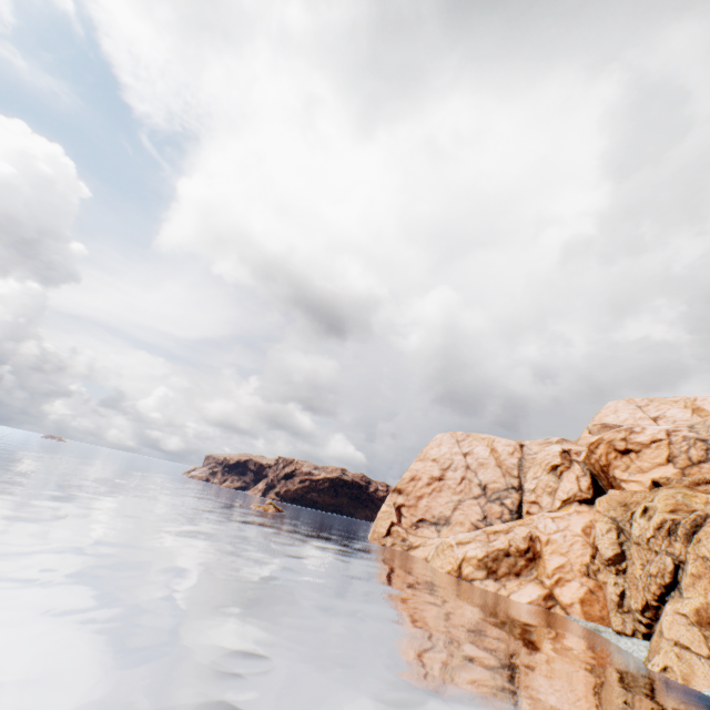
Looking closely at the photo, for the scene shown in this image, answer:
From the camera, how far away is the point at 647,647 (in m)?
30.6

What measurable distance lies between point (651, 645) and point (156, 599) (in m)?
37.7

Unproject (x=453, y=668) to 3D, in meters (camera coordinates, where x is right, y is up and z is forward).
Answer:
(5.41, -17.27, 19.56)

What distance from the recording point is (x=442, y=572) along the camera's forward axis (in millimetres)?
50188

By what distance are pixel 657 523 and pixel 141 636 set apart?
4289 cm

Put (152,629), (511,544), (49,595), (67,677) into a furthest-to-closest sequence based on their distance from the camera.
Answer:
(511,544) → (49,595) → (152,629) → (67,677)

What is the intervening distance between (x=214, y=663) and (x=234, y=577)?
13.5 m

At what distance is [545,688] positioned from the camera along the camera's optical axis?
19609 mm

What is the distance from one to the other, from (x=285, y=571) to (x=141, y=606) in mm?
15616

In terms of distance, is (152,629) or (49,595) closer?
(152,629)

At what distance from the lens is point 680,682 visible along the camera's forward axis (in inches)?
1001

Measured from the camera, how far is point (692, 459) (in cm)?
4694

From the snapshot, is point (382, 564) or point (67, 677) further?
point (382, 564)

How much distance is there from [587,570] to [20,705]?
5267cm

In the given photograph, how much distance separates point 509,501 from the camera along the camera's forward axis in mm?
71000

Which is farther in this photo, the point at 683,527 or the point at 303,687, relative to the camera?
the point at 683,527

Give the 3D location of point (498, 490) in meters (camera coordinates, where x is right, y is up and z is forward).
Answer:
(29.82, -28.21, 73.69)

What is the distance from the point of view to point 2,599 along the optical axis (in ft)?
53.4

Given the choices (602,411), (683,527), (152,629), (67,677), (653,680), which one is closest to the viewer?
(67,677)

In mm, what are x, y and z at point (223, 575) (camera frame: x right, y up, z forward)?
(-10079, -16884, 27219)

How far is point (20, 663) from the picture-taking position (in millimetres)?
12273

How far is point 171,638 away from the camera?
16141mm

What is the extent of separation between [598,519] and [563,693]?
28.3 metres
